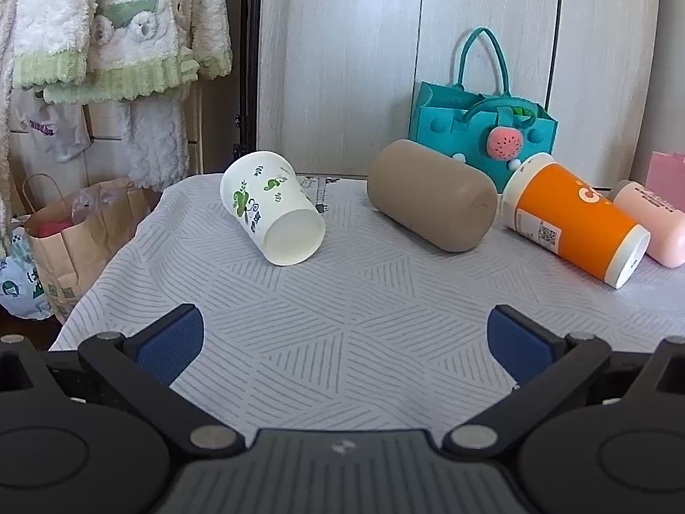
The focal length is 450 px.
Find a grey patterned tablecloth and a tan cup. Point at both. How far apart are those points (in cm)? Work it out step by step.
Grey patterned tablecloth: at (347, 314), depth ≈ 29.5 cm
Tan cup: at (431, 202), depth ≈ 36.6 cm
Gap across the image ≈ 10.4 cm
Depth gap = 36.6 - 29.5 = 7.1 cm
Distance = sqrt(gap across the image^2 + depth gap^2) = sqrt(10.4^2 + 7.1^2) = 12.6 cm
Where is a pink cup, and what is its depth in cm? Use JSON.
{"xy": [657, 221], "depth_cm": 38.0}
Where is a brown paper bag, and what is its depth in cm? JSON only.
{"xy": [81, 230], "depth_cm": 85.2}
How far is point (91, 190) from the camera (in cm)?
101.1
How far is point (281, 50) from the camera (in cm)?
93.8
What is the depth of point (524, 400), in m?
0.068
